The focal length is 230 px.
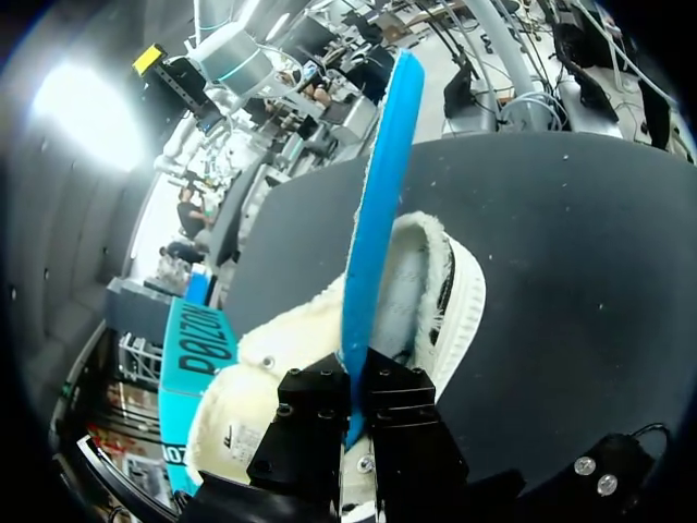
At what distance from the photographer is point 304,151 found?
2910mm

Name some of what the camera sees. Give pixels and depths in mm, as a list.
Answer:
- fleecy shoe (447,295): 109 mm
- blue insole (376,208): 69 mm

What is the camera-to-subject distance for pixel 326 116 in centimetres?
157.0

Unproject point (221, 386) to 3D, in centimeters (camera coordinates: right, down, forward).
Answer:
(-8.1, 7.1, 10.9)

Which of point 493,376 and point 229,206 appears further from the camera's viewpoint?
point 229,206

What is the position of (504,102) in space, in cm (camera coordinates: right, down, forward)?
(78.0, -86.5, 77.2)

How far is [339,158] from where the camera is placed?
1.860 metres

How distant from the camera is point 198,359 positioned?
0.911ft

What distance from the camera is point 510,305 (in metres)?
0.119

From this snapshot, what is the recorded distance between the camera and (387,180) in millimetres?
67

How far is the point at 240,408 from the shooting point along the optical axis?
0.104 meters

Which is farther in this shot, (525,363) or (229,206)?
(229,206)

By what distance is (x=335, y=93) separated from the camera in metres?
2.317

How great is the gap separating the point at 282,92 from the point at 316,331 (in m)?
2.203

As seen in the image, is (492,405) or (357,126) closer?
(492,405)

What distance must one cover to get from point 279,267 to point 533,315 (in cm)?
35.3

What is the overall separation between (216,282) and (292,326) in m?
1.271

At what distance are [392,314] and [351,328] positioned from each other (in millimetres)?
79
